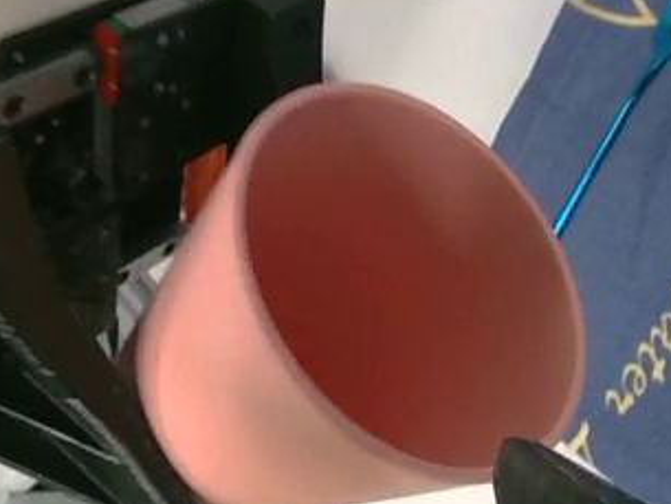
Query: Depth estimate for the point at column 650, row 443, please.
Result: Roughly 40.9 cm.
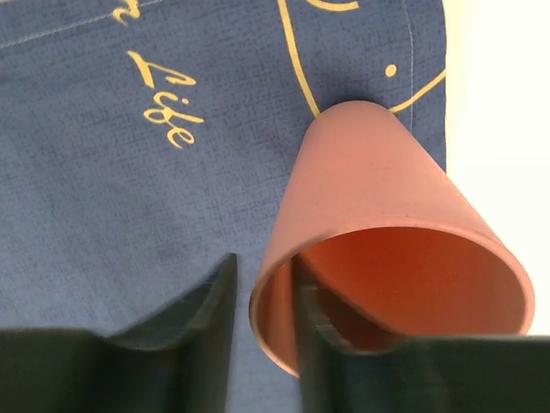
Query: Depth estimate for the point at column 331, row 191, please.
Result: Roughly 11.1 cm.
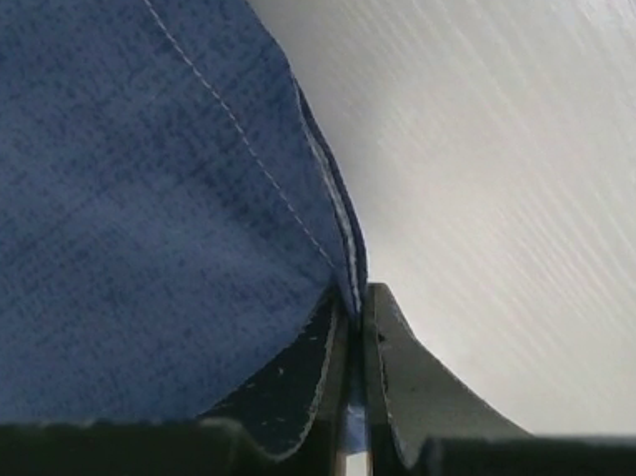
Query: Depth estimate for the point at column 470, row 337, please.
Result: Roughly 21.7 cm.
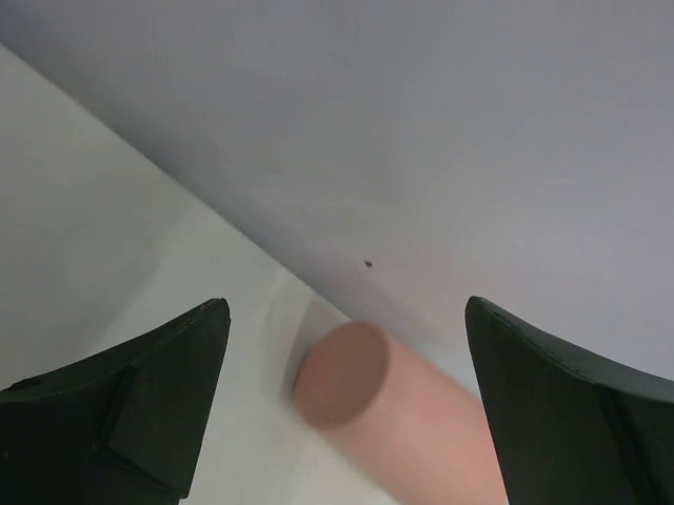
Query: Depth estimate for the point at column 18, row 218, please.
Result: Roughly 12.6 cm.
